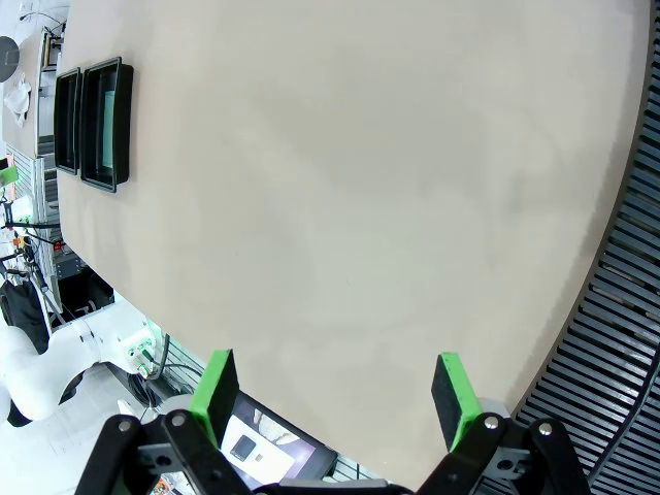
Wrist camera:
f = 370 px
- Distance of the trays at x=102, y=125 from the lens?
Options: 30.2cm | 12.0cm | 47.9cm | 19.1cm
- 47.9cm
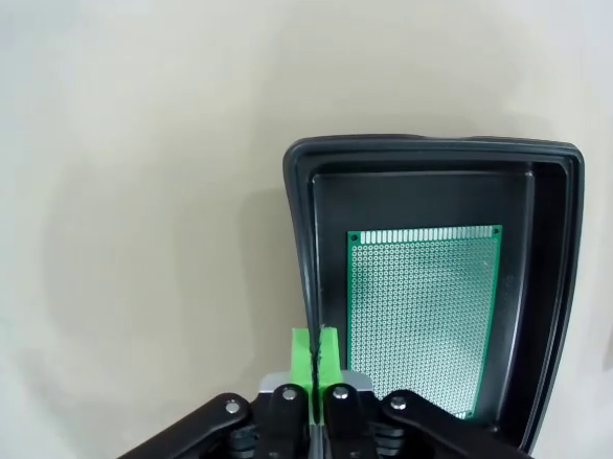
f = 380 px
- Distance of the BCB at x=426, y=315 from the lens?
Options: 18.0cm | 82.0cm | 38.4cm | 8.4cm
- 18.0cm
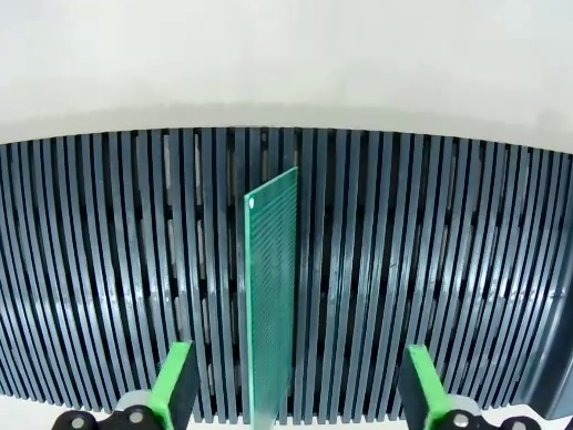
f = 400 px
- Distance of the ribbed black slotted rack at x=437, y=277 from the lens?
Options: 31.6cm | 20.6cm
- 20.6cm
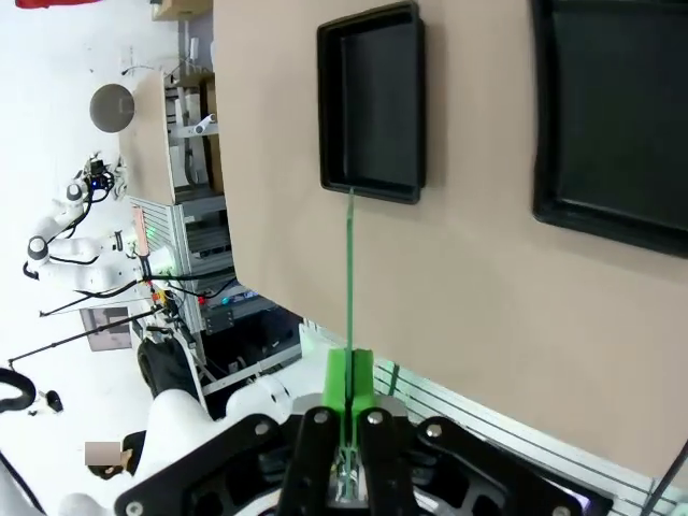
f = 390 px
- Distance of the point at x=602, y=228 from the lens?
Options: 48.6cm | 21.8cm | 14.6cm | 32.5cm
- 21.8cm
